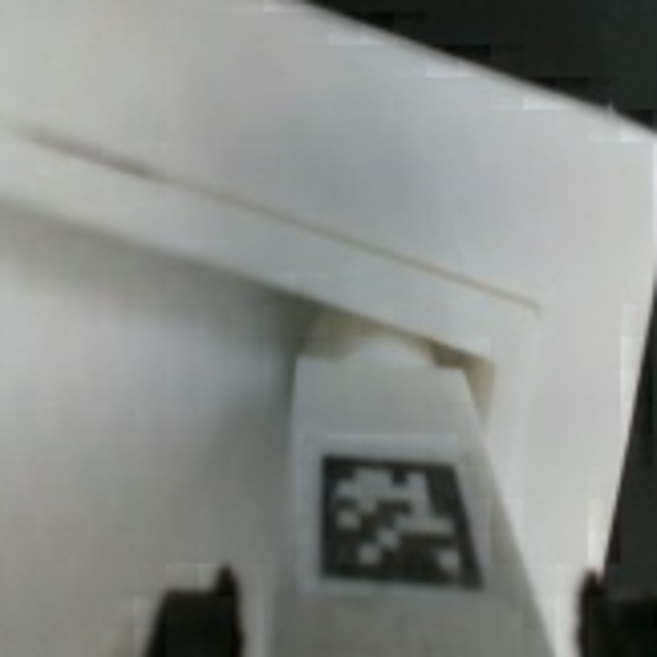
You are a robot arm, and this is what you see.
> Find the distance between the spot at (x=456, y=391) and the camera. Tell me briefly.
That's 11.1 centimetres.
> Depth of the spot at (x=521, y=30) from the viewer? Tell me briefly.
Looks like 13.4 centimetres.
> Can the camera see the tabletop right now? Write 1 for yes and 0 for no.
1
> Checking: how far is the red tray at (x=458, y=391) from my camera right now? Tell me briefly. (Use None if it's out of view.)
None
